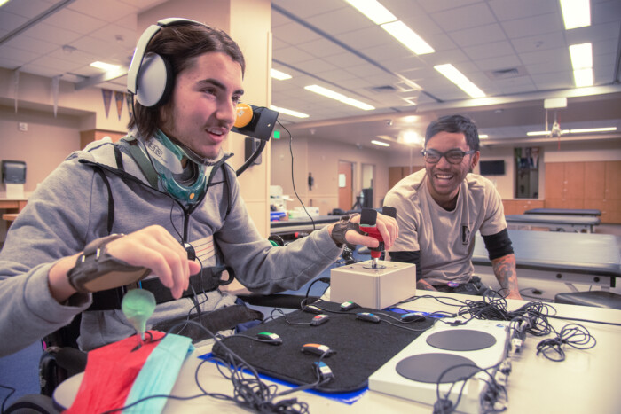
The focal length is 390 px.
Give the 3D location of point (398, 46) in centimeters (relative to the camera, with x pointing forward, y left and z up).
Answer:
(500, -113, 205)

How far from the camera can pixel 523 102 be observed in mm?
7348

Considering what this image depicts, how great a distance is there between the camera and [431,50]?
5.16 metres

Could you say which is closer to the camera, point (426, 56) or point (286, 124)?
point (426, 56)

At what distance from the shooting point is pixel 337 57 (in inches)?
213

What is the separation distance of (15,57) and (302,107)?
490 cm

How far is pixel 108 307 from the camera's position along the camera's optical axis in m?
0.82

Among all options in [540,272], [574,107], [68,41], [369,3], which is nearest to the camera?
[540,272]

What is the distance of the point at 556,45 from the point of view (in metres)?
4.91

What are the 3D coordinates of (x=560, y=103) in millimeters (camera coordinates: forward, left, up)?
(6984, -4444, 1847)

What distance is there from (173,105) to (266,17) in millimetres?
3369

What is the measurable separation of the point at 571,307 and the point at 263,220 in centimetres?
312

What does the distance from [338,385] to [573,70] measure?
6.97m

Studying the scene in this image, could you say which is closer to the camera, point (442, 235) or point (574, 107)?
point (442, 235)

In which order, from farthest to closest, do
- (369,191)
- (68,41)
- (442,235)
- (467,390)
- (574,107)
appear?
(574,107) → (369,191) → (68,41) → (442,235) → (467,390)

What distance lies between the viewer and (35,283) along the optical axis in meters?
0.57

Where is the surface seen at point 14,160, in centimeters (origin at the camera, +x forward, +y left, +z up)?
(679, 512, 80)

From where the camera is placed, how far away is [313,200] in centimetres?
1181

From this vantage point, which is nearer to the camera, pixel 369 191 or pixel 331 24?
pixel 331 24

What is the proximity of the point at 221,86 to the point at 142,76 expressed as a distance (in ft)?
0.61

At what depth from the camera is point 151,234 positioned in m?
0.54

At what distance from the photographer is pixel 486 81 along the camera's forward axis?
6.48m

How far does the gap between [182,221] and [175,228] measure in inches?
1.2
